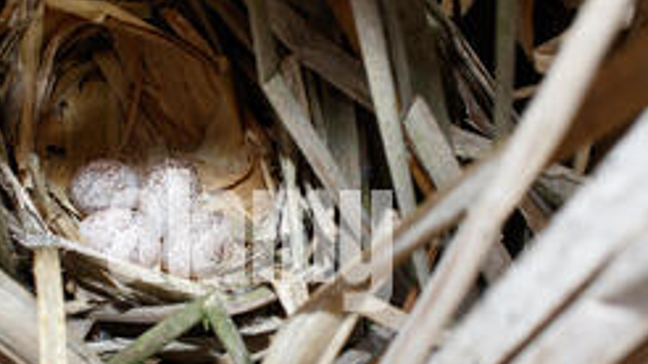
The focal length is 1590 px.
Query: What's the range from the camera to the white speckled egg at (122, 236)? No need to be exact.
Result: It's 35 centimeters away.
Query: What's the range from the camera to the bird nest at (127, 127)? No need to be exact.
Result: It's 37 centimeters away.
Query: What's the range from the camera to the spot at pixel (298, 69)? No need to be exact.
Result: It's 31 centimeters away.
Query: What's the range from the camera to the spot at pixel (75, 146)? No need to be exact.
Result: It's 36 centimeters away.
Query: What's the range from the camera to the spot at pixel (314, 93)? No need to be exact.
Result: It's 31 centimeters away.
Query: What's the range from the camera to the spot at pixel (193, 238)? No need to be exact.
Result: It's 35 centimeters away.
